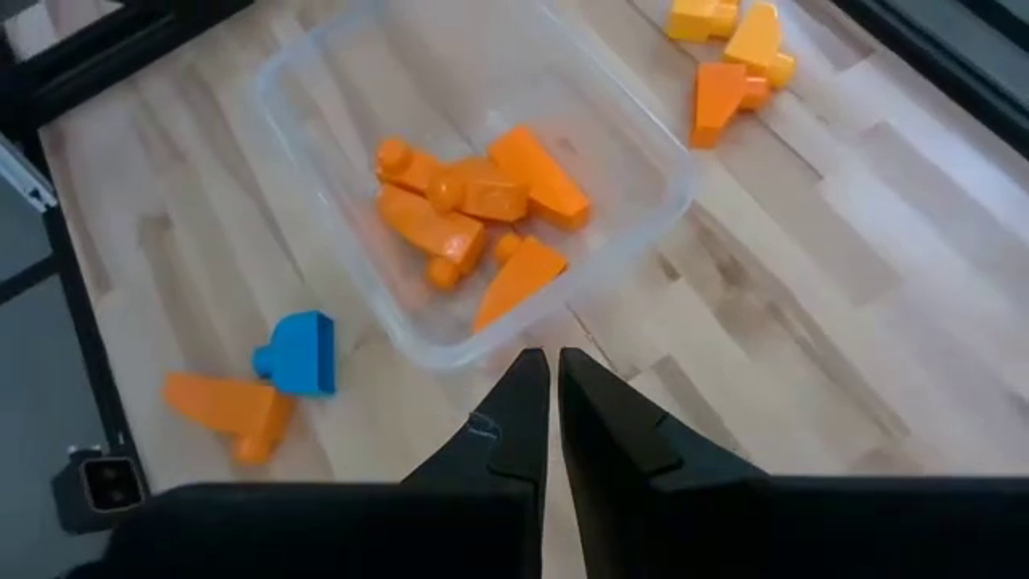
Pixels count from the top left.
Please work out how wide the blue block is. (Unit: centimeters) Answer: ~6.3 cm
